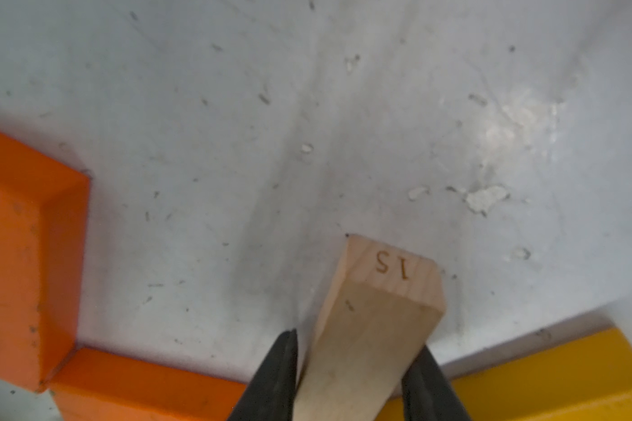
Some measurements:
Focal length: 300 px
sideways offset the pale wooden block @ (383, 308) vs gripper
(Unit: centimetres)
right by 0.7 centimeters

sideways offset the orange block @ (6, 199) vs gripper
(Unit: centimetres)
left by 8.0 centimeters

sideways offset the yellow block @ (582, 393) vs gripper
(Unit: centimetres)
right by 5.8 centimeters

Camera frame question: should the TCP go up or down to point at the pale wooden block @ (383, 308)?
up

